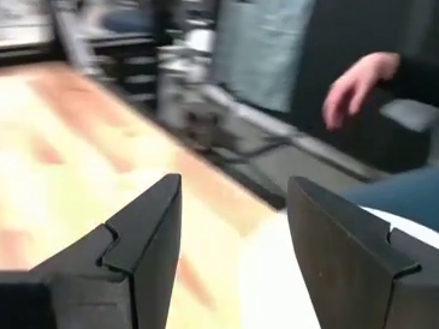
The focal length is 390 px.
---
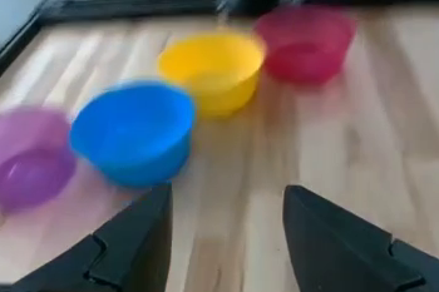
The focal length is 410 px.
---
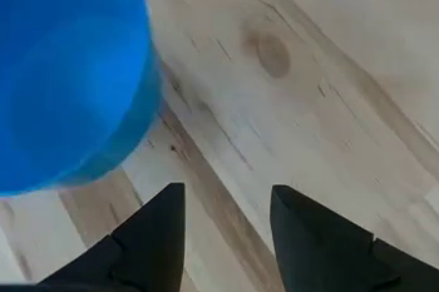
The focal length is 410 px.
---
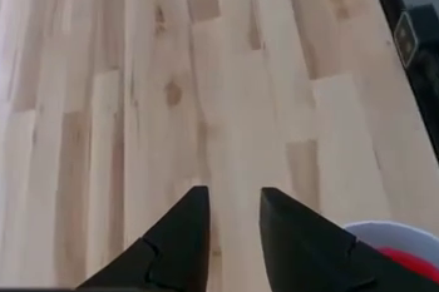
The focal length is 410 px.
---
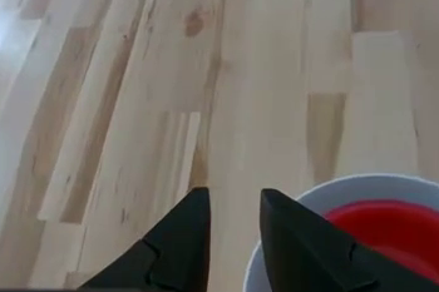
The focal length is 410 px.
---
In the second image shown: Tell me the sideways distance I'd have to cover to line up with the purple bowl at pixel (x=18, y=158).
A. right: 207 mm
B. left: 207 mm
B
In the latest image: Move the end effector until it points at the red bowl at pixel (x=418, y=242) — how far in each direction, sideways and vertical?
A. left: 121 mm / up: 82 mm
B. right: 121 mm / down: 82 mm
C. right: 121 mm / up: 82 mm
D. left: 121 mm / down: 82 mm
B
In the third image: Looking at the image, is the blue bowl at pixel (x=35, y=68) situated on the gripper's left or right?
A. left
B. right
A
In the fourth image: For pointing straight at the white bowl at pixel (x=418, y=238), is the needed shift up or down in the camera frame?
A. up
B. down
B
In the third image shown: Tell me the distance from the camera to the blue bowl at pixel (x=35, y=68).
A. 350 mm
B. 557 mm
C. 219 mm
C
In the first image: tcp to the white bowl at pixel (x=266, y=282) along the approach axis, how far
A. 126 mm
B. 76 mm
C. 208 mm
A
